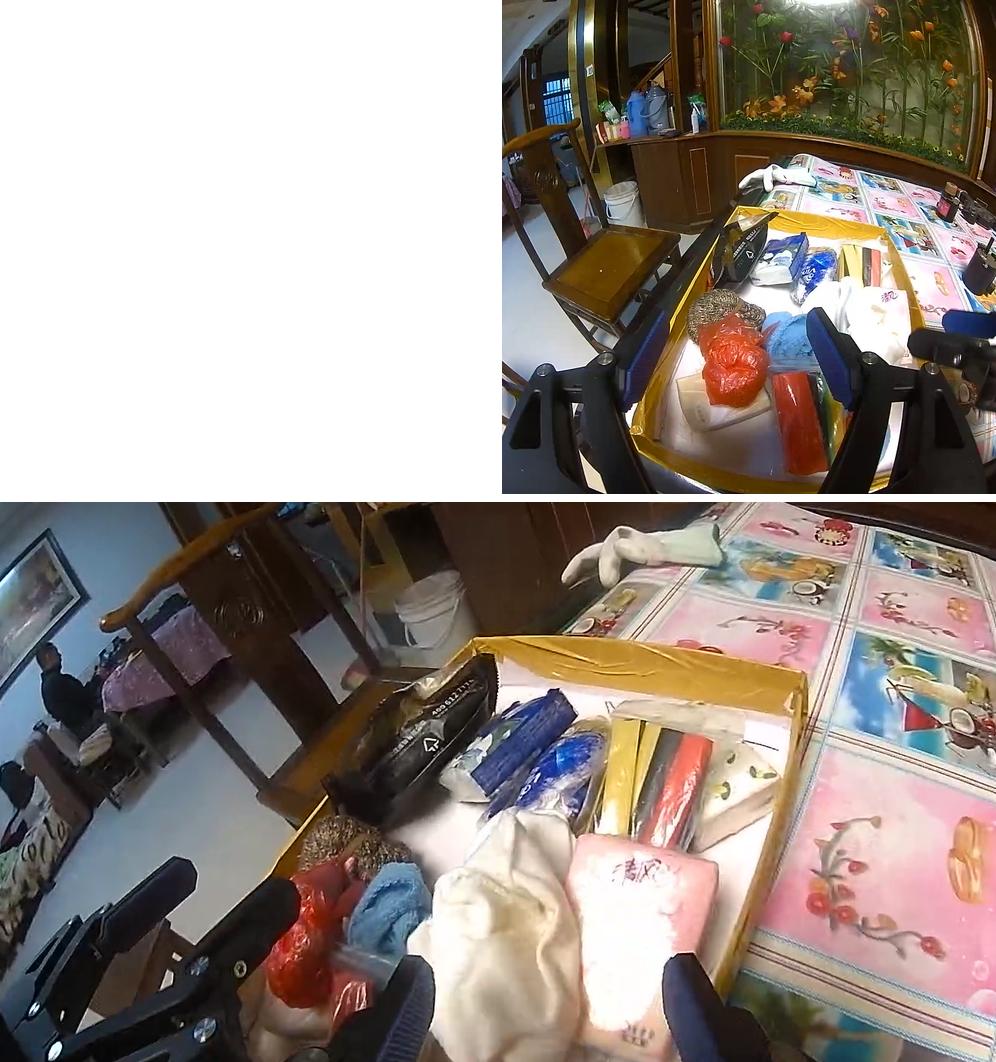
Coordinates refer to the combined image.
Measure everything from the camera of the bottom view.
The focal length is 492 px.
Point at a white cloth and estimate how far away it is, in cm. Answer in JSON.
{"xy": [508, 953], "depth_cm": 14.3}
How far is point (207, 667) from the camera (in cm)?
264.4
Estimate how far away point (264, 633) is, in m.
0.78
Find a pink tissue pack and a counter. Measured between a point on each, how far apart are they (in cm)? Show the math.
Pink tissue pack: pixel (635, 938), depth ~ 15.8 cm
Counter: pixel (938, 771), depth ~ 20.4 cm
Offset across the image ~ 19.7 cm
Depth offset = 20.4 - 15.8 = 4.6 cm
Total distance = sqrt(offset across the image**2 + depth offset**2) = sqrt(19.7**2 + 4.6**2) = 20.2 cm
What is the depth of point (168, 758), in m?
2.59
